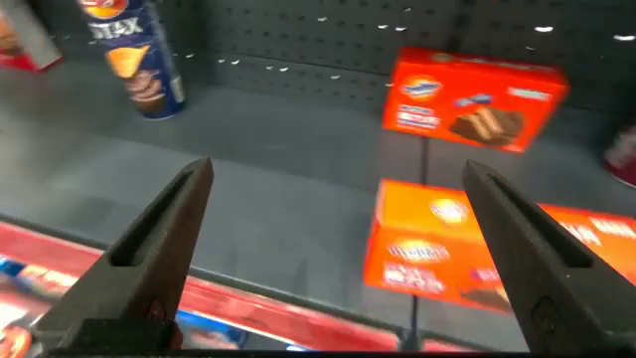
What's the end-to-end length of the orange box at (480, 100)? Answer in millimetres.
Roughly 181mm.
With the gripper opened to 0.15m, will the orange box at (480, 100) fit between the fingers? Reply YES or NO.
YES
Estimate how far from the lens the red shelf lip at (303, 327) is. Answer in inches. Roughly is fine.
Roughly 11in from the viewpoint.
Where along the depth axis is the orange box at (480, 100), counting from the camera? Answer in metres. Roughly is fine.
Estimated at 0.38m.
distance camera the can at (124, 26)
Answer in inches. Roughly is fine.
About 14in from the camera.
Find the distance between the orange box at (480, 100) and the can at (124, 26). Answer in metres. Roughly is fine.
Straight line: 0.41m.
